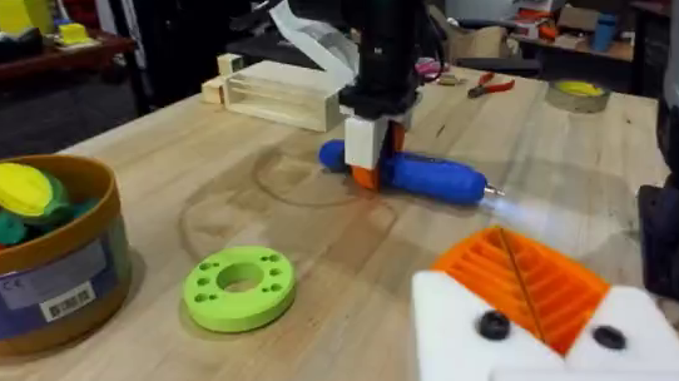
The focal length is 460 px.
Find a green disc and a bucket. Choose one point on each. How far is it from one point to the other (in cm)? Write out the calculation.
Green disc: at (239, 283), depth ≈ 39.4 cm
Bucket: at (62, 273), depth ≈ 30.3 cm
Offset across the image ≈ 9.1 cm
Depth offset = 39.4 - 30.3 = 9.1 cm
Distance = √(offset across the image² + depth offset²) = √(9.1² + 9.1²) = 12.9 cm
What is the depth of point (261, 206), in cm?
50.3
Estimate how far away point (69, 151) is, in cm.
58.8
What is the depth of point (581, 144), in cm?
67.7
